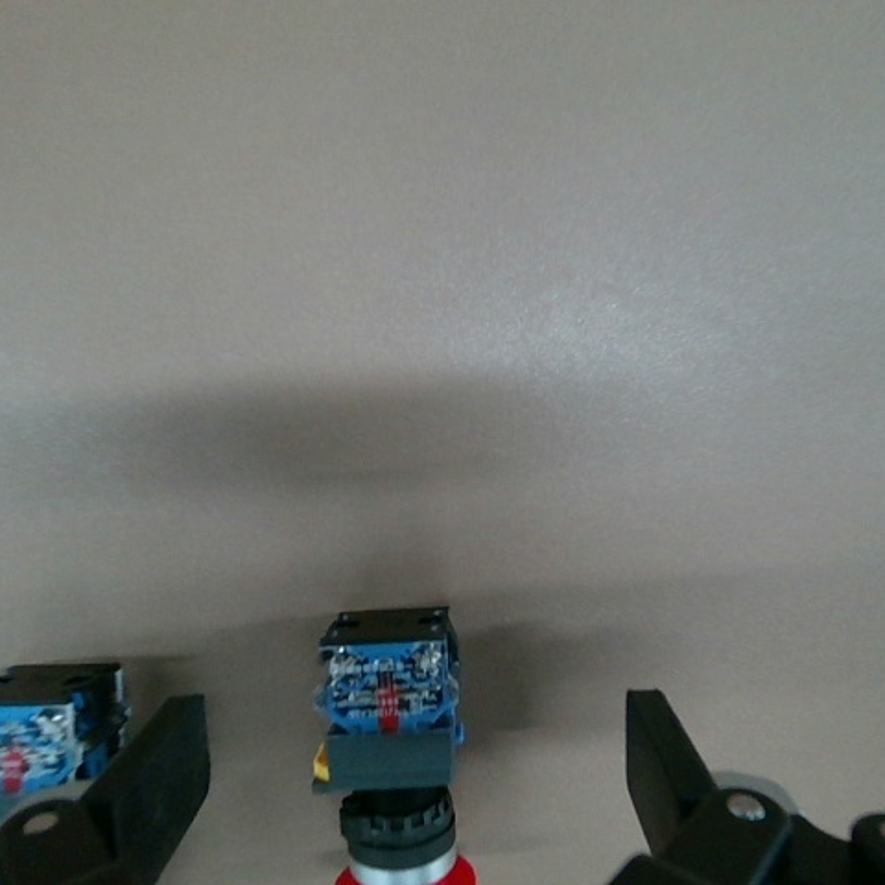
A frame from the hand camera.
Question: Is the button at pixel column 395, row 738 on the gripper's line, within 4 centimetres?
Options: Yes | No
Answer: Yes

